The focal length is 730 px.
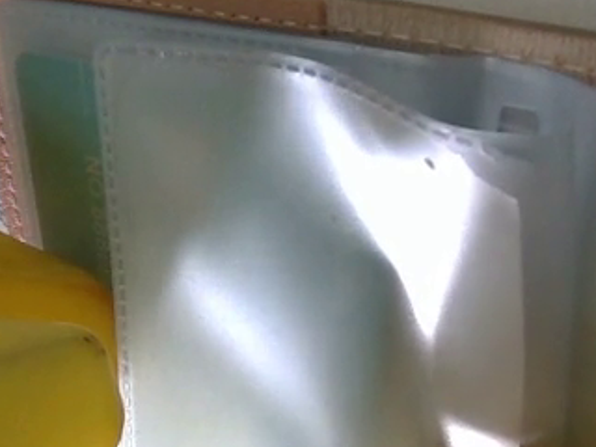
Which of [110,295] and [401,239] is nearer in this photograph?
[401,239]

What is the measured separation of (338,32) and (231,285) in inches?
1.37

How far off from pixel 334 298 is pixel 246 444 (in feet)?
0.101

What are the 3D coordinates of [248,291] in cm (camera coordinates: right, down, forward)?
(-0.6, 0.9, 9.2)

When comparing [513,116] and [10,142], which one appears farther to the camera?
[10,142]

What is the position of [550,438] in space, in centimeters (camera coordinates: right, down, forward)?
(2.7, 2.3, 7.7)

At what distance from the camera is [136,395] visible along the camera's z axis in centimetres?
11.2

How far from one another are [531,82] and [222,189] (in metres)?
0.039

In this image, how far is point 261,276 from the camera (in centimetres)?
9.0

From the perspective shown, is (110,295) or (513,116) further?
(110,295)

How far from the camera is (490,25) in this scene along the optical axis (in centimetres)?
6.9

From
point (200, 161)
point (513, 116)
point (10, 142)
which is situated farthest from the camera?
point (10, 142)

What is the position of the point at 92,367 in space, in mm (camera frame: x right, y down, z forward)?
(-22, 16, 81)

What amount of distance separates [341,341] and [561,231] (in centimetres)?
3.0

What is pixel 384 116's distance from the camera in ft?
0.240

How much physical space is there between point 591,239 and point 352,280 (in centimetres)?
2.7

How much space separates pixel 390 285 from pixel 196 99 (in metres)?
0.031

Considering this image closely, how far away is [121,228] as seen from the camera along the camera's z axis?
0.334ft

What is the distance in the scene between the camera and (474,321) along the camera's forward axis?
0.076m

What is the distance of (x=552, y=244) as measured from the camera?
0.069 meters

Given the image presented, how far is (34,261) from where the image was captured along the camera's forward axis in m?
0.101

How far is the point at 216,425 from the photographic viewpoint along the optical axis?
0.344 feet

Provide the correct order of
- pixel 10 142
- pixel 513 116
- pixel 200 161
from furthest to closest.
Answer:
pixel 10 142 → pixel 200 161 → pixel 513 116
